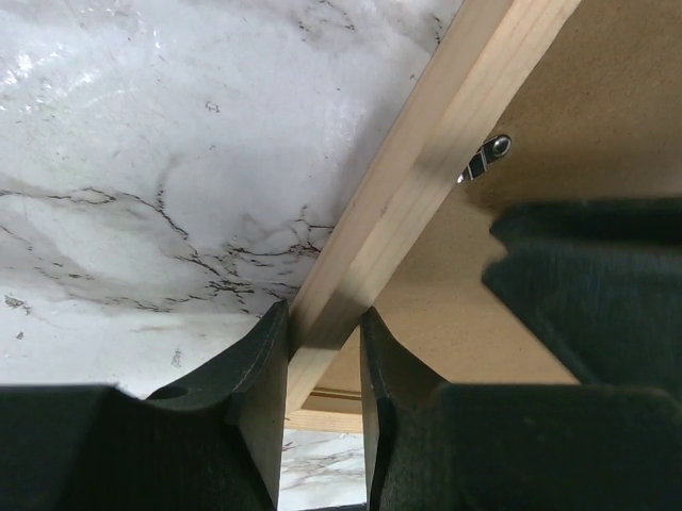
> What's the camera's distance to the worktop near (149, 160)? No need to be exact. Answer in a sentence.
Looking through the camera, the worktop near (149, 160) is about 4 inches away.
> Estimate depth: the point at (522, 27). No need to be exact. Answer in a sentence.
In camera coordinates, the point at (522, 27) has a depth of 3 inches.
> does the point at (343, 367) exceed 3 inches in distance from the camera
yes
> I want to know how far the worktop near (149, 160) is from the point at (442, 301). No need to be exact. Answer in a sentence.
Measured in 3D, the distance from the worktop near (149, 160) to the point at (442, 301) is 4 inches.
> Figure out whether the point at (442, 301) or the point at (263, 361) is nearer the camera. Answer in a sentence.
Of the point at (263, 361) and the point at (442, 301), the camera is closer to the point at (263, 361).
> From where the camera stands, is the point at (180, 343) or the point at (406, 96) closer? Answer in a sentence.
For the point at (180, 343) versus the point at (406, 96), closer to the camera is the point at (406, 96).
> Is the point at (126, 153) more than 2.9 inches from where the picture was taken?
yes
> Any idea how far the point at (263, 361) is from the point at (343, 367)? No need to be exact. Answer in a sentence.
From the point at (263, 361) to the point at (343, 367) it is 3 inches.
